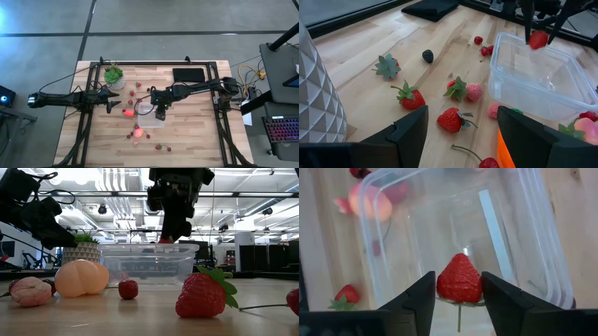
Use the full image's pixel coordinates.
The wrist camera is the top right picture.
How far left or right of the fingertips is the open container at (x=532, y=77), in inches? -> right by 7.1
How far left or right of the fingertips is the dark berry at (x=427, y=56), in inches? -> left by 2.2
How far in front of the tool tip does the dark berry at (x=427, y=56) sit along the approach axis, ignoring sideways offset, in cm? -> 21.3
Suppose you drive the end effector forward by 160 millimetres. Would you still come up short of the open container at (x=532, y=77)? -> yes
